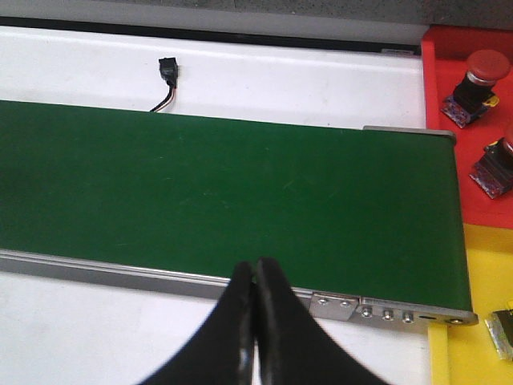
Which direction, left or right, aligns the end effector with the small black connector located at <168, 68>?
Left.
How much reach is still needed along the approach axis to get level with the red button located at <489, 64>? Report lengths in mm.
285 mm.
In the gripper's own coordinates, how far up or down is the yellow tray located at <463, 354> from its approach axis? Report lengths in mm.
Down 169 mm.
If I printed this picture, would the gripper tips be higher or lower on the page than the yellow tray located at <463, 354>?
Higher.
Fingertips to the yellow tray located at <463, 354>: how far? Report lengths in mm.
281 mm.
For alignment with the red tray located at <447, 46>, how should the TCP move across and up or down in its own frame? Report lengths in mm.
Right 216 mm / up 58 mm.
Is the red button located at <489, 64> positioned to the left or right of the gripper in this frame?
Right.
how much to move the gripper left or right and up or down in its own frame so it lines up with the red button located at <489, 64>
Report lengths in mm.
Right 211 mm / up 45 mm.
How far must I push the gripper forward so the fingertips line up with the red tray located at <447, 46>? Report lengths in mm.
386 mm.
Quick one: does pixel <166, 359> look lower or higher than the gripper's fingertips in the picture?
Lower.
